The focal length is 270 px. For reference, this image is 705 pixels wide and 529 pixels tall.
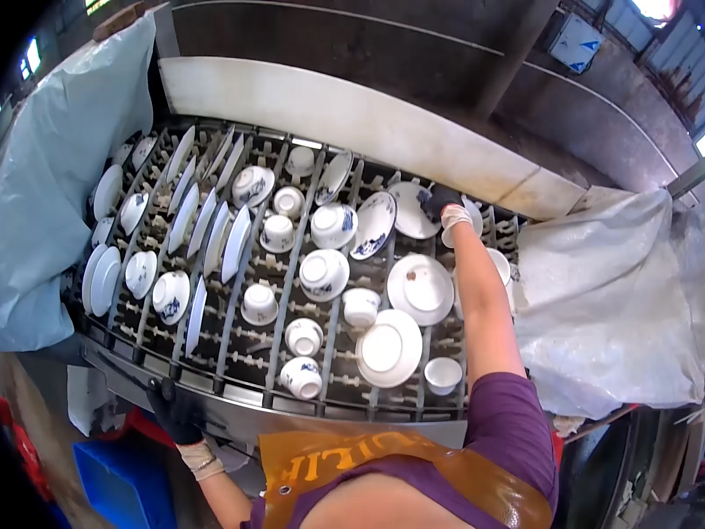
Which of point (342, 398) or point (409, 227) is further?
point (342, 398)

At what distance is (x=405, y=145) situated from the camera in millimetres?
575

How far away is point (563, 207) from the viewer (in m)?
0.598

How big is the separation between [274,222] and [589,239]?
0.838 m

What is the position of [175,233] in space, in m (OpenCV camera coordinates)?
(-0.340, -0.057, 0.434)

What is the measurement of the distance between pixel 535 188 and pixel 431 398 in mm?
671

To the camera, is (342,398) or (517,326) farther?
(342,398)

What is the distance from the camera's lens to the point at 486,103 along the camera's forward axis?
79.00 inches

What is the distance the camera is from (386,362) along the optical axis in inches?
18.44

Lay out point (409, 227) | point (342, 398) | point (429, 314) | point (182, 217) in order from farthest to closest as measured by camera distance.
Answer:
point (342, 398) > point (409, 227) > point (429, 314) > point (182, 217)

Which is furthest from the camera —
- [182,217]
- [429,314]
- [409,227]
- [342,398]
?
[342,398]

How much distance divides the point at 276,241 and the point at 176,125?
559 millimetres

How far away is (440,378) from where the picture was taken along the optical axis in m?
0.526

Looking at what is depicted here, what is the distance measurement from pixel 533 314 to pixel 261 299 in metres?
0.629

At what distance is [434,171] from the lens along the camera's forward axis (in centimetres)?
62.9

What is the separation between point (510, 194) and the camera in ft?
2.042

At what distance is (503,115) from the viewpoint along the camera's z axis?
6.532ft

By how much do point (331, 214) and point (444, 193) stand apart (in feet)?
0.835

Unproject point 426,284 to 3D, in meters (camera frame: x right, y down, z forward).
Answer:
(0.156, 0.043, 0.559)

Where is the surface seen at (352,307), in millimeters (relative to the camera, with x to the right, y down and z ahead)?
(0, 82, 516)

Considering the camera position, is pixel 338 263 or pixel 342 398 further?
pixel 342 398

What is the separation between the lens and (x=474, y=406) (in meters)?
0.251

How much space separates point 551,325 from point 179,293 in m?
0.862
